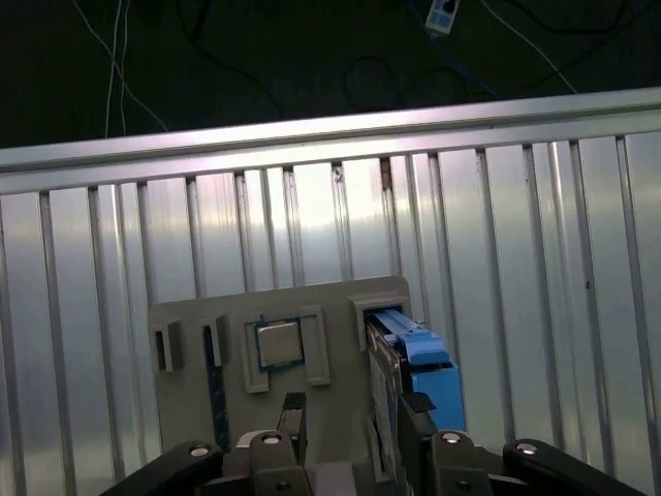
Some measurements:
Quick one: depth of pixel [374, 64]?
about 1.175 m

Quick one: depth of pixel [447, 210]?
about 0.338 m

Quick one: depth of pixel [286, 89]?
about 1.170 m

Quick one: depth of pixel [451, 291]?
about 0.337 m

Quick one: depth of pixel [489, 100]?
about 1.189 m

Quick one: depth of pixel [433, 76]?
about 1.182 m

